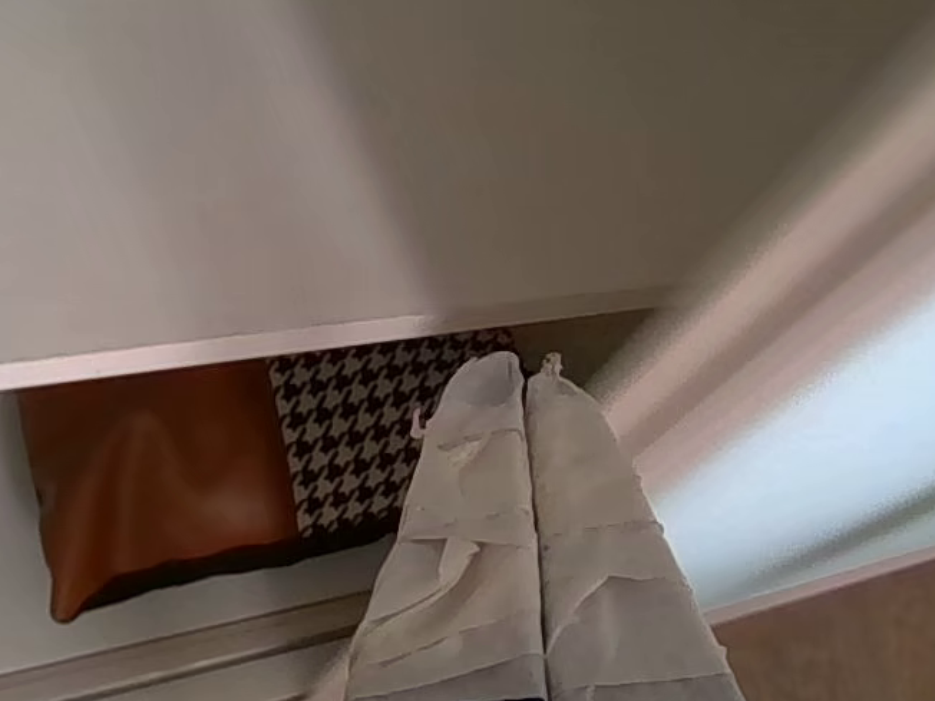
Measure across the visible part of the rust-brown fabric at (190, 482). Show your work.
True size ≈ 18.6 cm
Opposite edges: (40, 506), (287, 468)
Apparent size = √((287 - 40)² + (506 - 468)²) = 250 px
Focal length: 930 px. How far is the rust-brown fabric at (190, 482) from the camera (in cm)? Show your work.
Distance from the camera = focal length × true size / apparent size = 930 × 18.6 / 250 = 69.2 cm
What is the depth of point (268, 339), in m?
0.344
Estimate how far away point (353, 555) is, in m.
0.785
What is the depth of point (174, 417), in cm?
68.1
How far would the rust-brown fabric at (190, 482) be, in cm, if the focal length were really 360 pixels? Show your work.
Distance from the camera = focal length × true size / apparent size = 360 × 18.6 / 250 = 26.8 cm
